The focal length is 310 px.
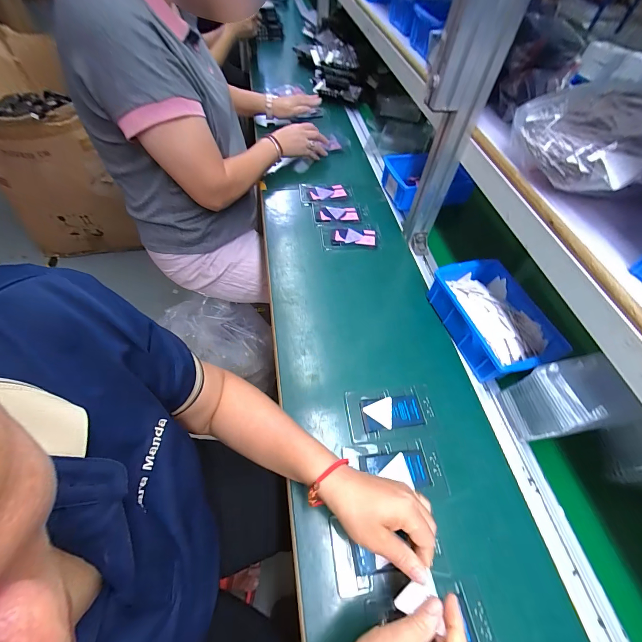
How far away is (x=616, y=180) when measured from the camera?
1.010 ft

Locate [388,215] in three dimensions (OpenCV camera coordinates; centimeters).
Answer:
(15.6, -24.5, 71.4)

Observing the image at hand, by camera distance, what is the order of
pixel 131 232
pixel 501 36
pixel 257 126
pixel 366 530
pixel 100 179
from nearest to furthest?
pixel 366 530 < pixel 501 36 < pixel 257 126 < pixel 100 179 < pixel 131 232

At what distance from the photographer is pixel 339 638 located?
312 millimetres

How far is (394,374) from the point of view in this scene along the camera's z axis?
1.585 ft

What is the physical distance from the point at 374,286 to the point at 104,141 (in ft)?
1.93

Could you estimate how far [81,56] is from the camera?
44.8 cm

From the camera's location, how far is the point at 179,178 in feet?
1.96

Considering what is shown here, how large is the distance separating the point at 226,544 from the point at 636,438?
579 millimetres

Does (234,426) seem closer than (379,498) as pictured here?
No

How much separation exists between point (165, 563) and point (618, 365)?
46.1 cm

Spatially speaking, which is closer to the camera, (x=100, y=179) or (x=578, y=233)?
(x=578, y=233)

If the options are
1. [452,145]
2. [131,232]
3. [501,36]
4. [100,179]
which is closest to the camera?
[501,36]

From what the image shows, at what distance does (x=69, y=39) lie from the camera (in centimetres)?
44.8

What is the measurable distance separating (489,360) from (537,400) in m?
0.08

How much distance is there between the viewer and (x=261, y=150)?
0.70 metres

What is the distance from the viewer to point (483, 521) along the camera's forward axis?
14.99 inches

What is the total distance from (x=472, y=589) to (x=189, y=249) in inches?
31.96

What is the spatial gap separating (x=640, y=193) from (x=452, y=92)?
0.28m

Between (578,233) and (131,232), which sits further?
(131,232)

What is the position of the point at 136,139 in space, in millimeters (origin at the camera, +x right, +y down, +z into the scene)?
(-320, -315, 535)

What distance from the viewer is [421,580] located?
28.8cm

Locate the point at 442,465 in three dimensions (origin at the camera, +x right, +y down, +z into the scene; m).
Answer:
(0.161, 0.192, 0.408)
